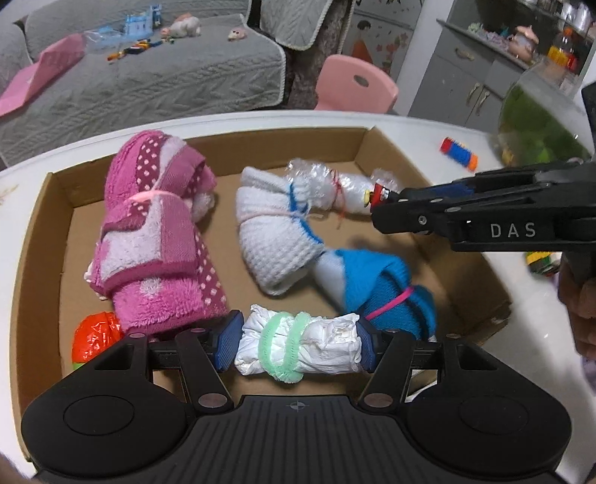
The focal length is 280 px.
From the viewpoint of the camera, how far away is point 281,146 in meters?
0.26

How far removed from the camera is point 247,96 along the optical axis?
2.890ft

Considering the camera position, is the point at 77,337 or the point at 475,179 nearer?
the point at 77,337

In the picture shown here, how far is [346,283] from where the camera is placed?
16.1 cm

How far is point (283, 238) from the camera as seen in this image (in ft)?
0.53

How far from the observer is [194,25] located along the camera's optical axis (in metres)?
0.78

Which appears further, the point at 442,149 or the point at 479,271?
the point at 442,149

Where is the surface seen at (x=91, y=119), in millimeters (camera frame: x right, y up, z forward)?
(-687, 417, 683)

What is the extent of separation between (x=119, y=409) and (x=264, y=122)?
0.34 m

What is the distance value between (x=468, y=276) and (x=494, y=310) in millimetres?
36

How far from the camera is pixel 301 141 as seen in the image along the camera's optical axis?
0.848ft

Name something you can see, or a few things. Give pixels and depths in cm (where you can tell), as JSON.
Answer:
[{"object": "orange bag", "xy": [95, 334], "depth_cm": 11.4}, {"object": "cardboard box", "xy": [42, 208]}, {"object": "white cloth roll", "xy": [328, 349], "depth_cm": 11.3}, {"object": "pink dotted towel roll", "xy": [159, 238], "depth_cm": 12.5}, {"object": "glass bowl", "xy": [538, 125]}]

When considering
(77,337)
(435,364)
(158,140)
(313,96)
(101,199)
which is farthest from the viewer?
(313,96)

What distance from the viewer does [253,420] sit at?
5.1 cm

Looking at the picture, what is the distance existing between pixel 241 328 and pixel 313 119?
0.31 m

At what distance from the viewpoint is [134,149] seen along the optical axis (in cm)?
15.8

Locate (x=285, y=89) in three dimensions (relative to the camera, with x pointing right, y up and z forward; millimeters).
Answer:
(-47, 565, 935)

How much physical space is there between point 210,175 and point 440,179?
284mm
